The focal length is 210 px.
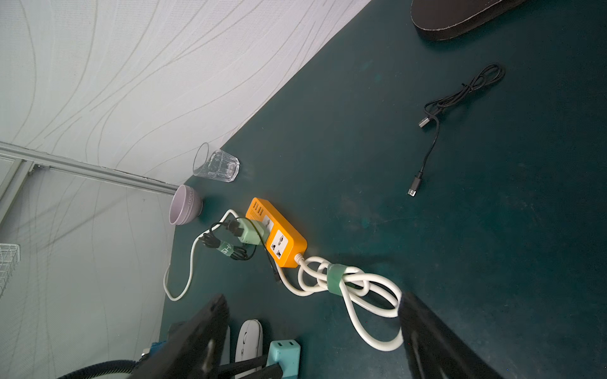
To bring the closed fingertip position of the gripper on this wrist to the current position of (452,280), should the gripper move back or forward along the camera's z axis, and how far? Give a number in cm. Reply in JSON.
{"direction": "forward", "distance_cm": 12.3}

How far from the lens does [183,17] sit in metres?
0.403

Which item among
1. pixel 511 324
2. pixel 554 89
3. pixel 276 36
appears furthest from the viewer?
pixel 276 36

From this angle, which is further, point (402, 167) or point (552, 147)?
point (402, 167)

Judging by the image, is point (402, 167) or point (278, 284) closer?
point (402, 167)

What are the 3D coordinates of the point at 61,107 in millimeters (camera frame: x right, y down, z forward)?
(-596, -173, 508)

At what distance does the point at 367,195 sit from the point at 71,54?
2.039 ft

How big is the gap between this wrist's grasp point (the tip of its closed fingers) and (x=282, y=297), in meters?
0.299

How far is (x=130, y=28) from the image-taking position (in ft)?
1.323

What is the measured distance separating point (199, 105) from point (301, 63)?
29.1 centimetres

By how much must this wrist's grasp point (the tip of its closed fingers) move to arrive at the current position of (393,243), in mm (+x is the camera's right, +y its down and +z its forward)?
(103, 17, 171)

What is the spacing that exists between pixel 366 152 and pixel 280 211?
198 mm

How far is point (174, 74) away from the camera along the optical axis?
0.488 meters

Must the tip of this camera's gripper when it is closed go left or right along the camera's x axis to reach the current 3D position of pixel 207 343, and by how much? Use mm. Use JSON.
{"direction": "left", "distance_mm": 38}

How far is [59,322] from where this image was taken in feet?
1.789

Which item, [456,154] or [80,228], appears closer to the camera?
[456,154]

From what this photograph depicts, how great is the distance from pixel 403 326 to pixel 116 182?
0.960 m

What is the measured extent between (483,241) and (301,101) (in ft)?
1.299

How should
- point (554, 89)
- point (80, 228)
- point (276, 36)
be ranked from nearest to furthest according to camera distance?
point (554, 89) → point (276, 36) → point (80, 228)

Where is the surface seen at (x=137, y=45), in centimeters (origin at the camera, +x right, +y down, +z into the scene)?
(-34.9, -26.1, 42.8)

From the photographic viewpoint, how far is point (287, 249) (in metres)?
0.338

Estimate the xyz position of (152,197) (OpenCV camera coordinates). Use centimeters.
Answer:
(-60.1, 4.6, 80.8)

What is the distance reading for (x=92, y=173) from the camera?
2.240ft

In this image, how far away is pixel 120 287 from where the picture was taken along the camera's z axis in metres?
0.652

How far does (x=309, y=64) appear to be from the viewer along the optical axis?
493mm

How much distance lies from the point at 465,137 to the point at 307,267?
0.257 m

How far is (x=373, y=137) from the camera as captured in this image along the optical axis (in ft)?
1.072
